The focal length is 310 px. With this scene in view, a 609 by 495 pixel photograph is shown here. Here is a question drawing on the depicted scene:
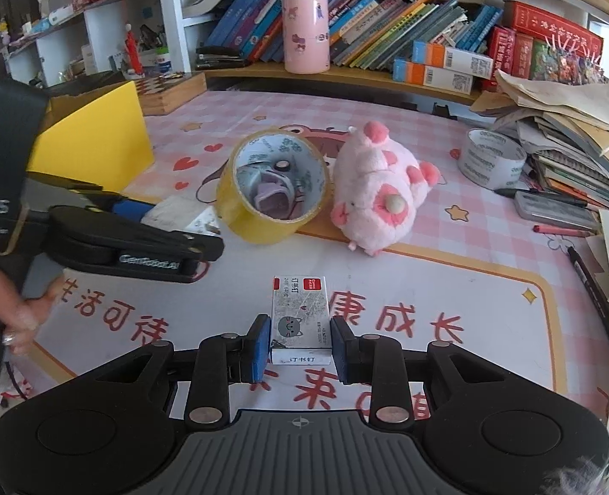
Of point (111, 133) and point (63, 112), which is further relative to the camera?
point (63, 112)

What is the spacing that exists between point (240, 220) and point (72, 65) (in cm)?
120.4

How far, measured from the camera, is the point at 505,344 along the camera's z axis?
0.604 ft

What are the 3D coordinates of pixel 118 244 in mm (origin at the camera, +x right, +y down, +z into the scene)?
(-88, -1, 133)

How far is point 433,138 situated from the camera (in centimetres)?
40.5

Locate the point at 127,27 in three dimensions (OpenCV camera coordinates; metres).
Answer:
(-0.414, -0.517, 0.525)

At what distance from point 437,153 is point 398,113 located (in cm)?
13.8

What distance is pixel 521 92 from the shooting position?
29.5 centimetres

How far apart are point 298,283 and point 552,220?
0.987ft

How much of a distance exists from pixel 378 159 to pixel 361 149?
1.8cm

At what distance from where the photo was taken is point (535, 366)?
16.8 cm

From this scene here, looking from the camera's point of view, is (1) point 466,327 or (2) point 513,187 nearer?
(1) point 466,327

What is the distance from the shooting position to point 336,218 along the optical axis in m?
0.238

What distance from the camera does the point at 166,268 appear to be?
160 millimetres

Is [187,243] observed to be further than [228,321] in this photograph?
No

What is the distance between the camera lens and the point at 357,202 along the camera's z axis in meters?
0.219

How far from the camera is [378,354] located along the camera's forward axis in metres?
0.084
